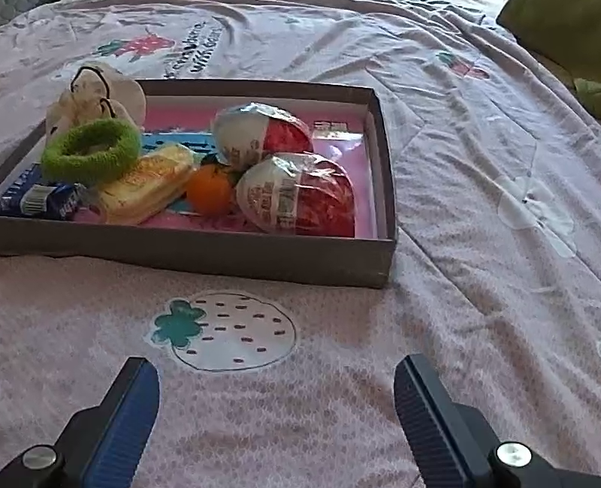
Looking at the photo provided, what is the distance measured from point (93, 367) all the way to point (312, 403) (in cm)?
10.9

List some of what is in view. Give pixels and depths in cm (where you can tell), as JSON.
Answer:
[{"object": "pink strawberry bedspread", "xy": [472, 141], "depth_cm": 40.0}, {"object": "grey shallow box", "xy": [179, 254], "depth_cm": 26.6}, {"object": "green ring", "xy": [91, 150]}, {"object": "yellow packet", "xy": [143, 184], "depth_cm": 29.5}]

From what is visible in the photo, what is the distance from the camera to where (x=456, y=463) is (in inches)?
3.01

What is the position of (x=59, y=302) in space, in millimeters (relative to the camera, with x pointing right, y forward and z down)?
(-141, 243, 34)

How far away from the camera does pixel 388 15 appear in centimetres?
70.9

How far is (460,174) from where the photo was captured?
0.37 metres

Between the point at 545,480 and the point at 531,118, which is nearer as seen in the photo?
the point at 545,480

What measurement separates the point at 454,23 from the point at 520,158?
429 mm

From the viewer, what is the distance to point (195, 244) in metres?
0.26

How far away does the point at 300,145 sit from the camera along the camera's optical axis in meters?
0.30

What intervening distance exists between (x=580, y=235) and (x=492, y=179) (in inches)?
3.54

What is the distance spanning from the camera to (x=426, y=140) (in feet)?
1.33

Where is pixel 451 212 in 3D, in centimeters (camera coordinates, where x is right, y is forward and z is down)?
(11.0, 32.5, -2.3)

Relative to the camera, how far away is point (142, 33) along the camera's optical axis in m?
0.62

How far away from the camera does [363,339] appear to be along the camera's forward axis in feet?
0.78

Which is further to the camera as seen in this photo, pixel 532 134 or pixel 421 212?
pixel 532 134

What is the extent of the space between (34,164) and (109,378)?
0.20 meters

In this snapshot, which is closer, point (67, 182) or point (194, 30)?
point (67, 182)
